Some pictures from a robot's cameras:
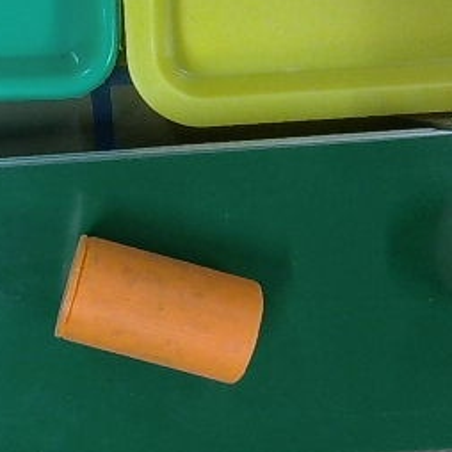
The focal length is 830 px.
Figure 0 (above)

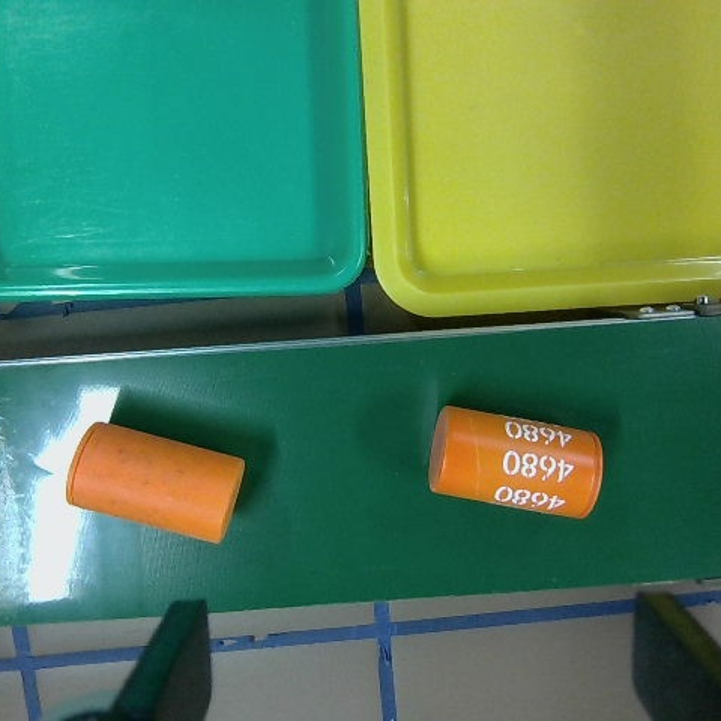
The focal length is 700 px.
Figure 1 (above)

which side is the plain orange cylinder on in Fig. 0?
left
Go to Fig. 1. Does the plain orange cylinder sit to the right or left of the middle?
left
